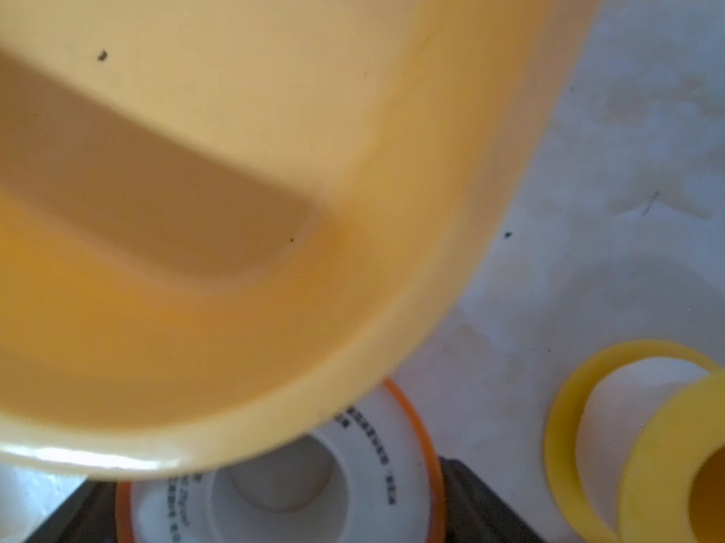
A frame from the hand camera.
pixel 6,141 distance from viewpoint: 9.3 cm
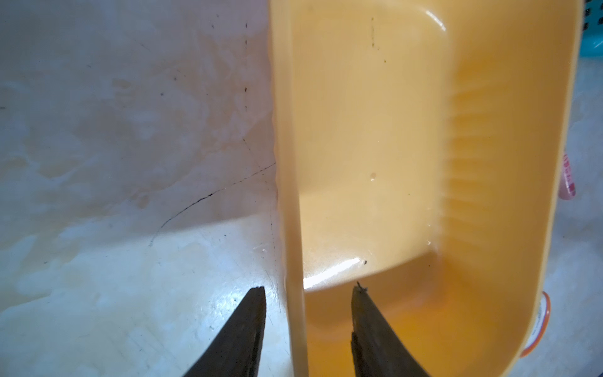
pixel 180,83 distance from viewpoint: 10.5 cm
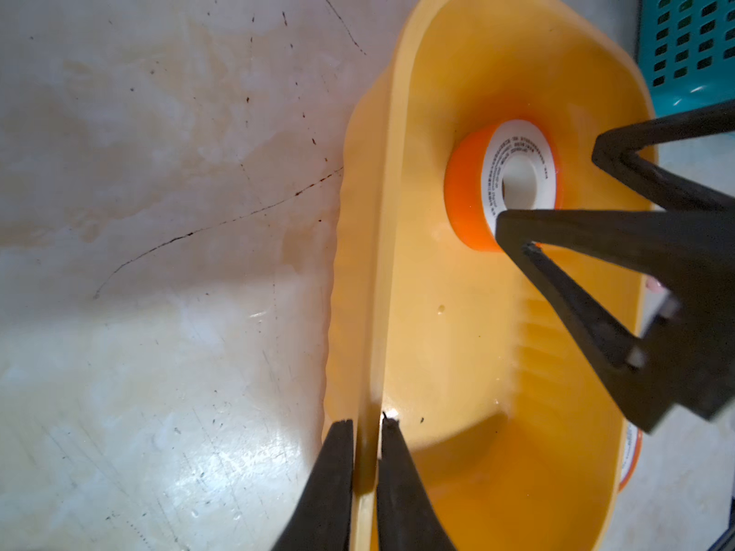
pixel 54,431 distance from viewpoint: 11.0 cm
